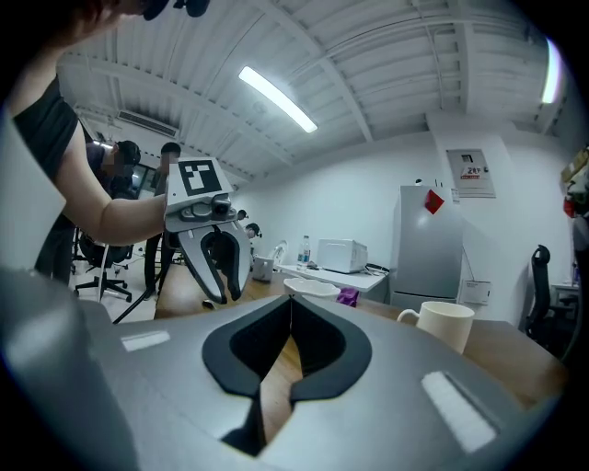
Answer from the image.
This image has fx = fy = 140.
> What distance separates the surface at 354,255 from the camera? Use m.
1.0
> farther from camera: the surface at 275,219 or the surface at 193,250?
surface at 275,219
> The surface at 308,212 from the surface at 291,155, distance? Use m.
1.5
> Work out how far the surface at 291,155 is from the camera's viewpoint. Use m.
2.9
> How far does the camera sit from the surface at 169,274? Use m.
0.4
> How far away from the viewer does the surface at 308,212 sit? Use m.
2.5
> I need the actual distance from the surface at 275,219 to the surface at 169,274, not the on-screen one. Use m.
2.7
